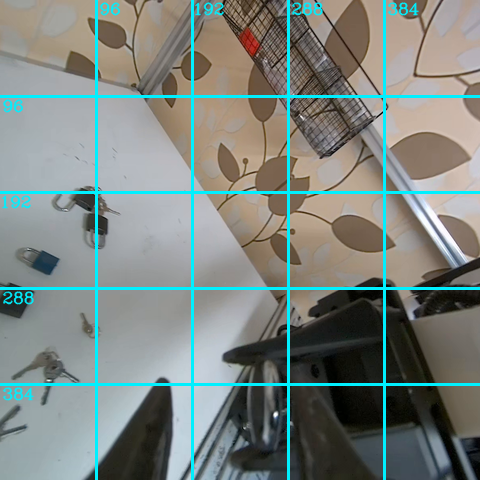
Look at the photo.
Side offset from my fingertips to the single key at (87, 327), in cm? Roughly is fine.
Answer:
For the single key at (87, 327): 19 cm to the left.
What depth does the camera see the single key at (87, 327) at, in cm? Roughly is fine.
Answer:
Looks like 36 cm.
